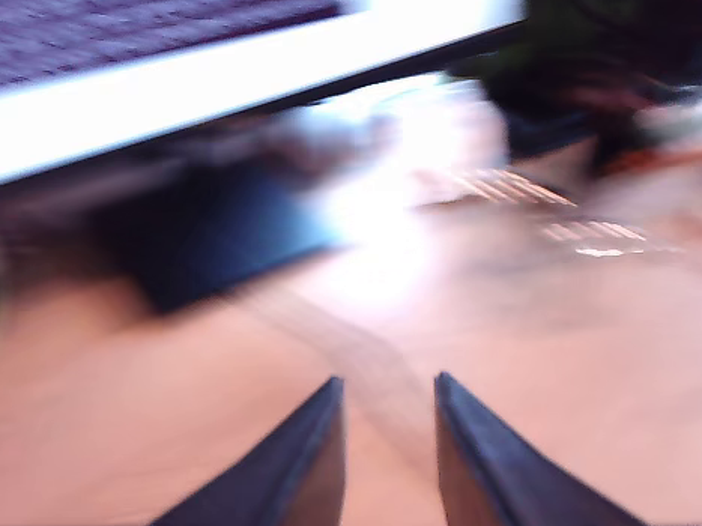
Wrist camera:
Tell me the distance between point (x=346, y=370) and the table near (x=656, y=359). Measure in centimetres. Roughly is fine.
21
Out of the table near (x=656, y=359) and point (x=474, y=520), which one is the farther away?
table near (x=656, y=359)
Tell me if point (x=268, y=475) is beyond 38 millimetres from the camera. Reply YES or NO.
YES
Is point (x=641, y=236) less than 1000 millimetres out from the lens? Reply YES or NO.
YES
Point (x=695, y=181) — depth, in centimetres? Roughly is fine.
64
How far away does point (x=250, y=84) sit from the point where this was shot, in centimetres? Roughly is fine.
47
